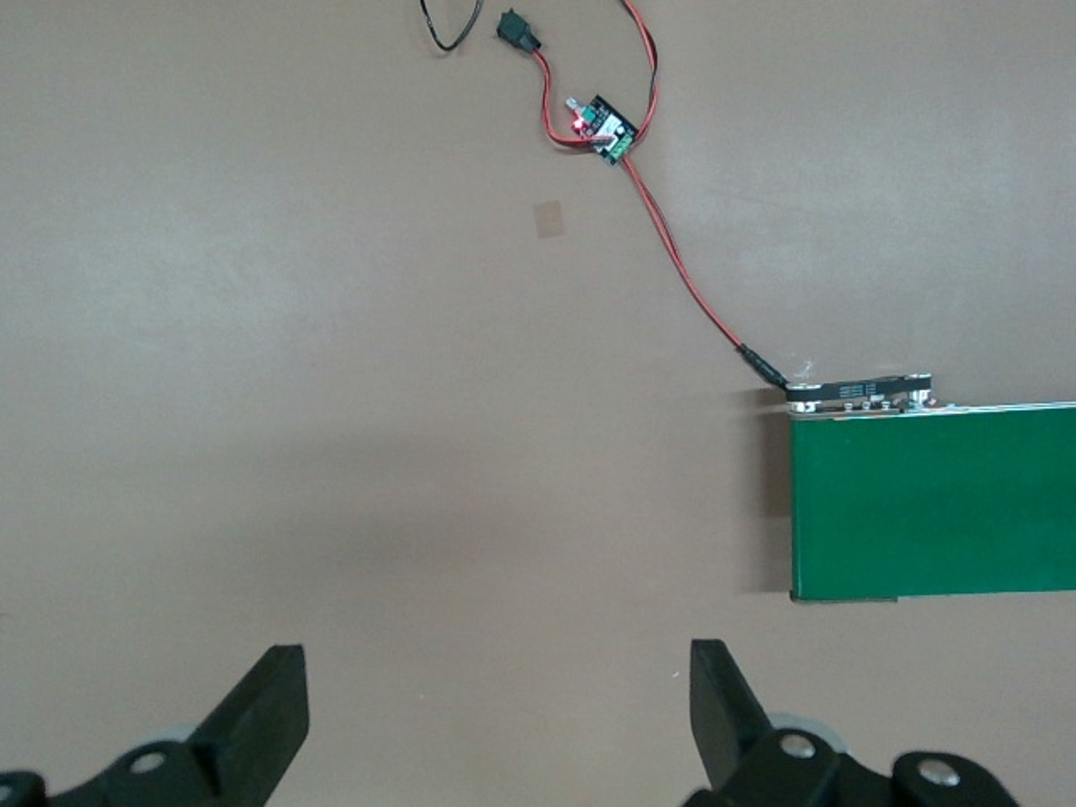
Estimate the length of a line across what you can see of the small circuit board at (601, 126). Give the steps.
Actual size: about 6.6 cm
Opposite edges: (570, 98), (627, 150)
Size in pixels = sqrt((627 - 570)^2 + (150 - 98)^2) = 77 px
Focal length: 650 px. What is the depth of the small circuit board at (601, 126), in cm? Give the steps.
Distance from the camera = focal length * actual size / size in pixels = 650 * 6.6 / 77 = 55.7 cm
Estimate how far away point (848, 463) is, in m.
0.511
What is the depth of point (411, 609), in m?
0.628
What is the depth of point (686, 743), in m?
0.627
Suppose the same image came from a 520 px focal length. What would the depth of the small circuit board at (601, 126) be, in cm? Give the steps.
Distance from the camera = focal length * actual size / size in pixels = 520 * 6.6 / 77 = 44.6 cm
